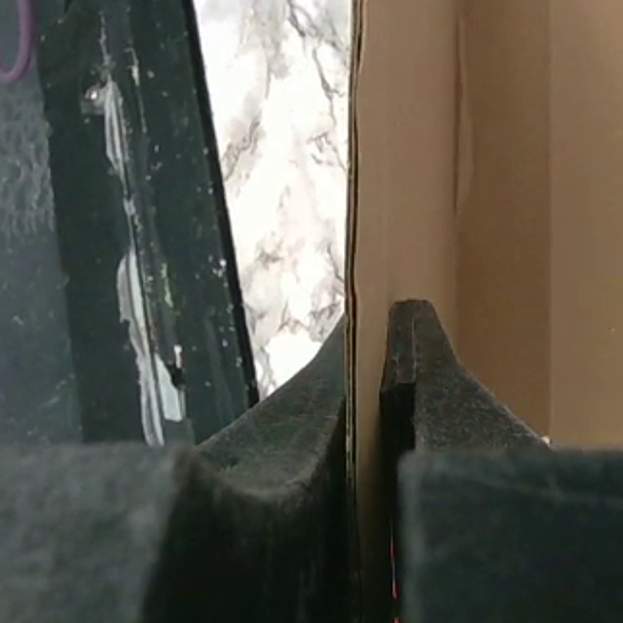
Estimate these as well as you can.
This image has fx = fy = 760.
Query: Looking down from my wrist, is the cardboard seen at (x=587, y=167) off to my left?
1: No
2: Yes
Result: 1
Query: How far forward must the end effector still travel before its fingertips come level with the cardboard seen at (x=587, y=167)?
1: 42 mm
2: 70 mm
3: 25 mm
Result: 2
